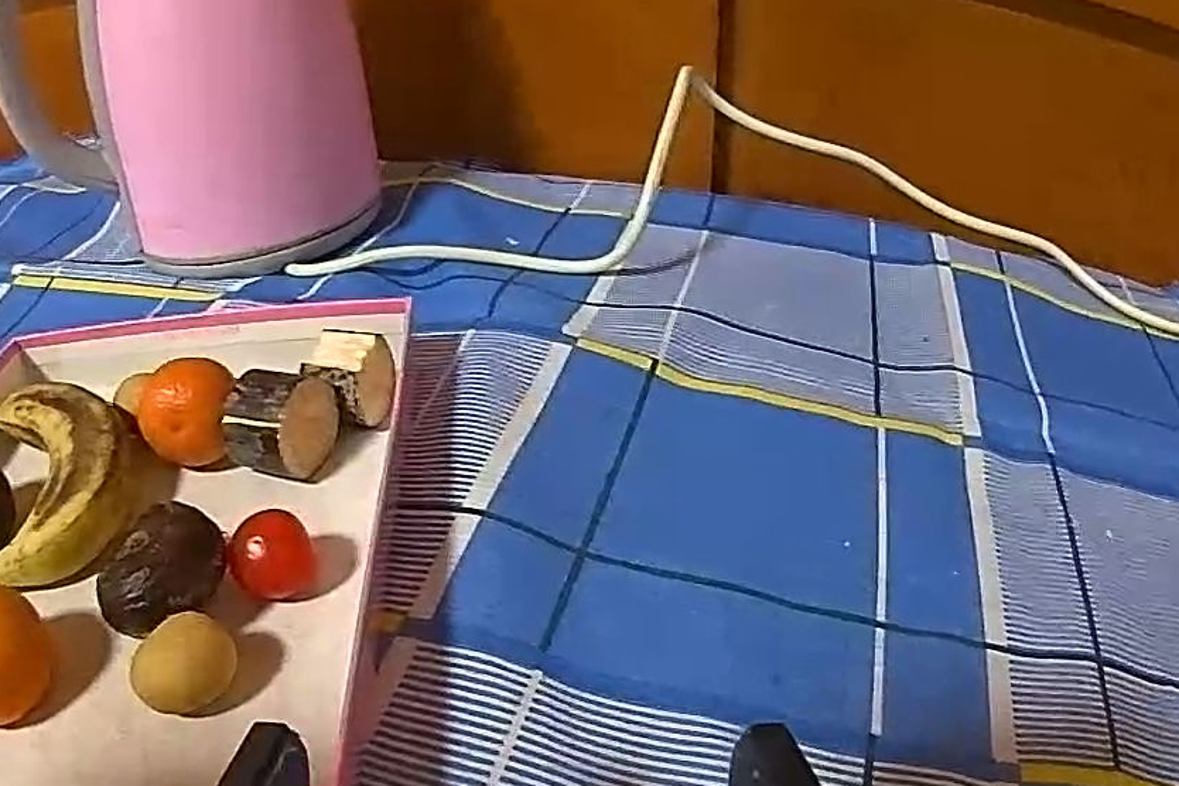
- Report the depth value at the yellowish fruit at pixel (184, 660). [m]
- Estimated at 0.21 metres.
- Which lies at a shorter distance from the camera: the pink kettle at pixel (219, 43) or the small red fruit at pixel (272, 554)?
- The small red fruit, by the look of it.
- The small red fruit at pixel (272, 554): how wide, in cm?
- About 3 centimetres, judging by the image.
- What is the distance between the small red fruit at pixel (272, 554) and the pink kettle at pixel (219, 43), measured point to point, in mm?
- My estimate is 263 millimetres.
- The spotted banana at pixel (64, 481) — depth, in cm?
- Close to 26 centimetres.
